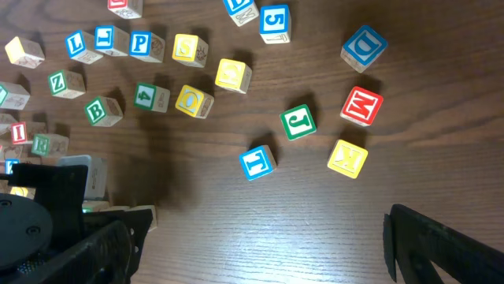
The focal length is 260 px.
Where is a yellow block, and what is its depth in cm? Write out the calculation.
Position in the image: (231, 68)
Endpoints: (227, 87), (233, 61)
Span in pixels = sqrt((233 - 227)^2 + (87 - 61)^2) = 27 px
Actual span ≈ 3.0 cm
Depth = focal length * actual span / span in pixels = 260 * 3.0 / 27 = 28.9 cm
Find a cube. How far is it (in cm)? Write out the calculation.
Position in the image: (24, 50)
Endpoints: (21, 66), (28, 40)
Span in pixels = sqrt((28 - 21)^2 + (66 - 40)^2) = 27 px
Actual span ≈ 4.0 cm
Depth = focal length * actual span / span in pixels = 260 * 4.0 / 27 = 38.5 cm
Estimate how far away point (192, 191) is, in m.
0.330
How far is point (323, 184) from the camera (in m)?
0.287
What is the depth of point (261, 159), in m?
0.274
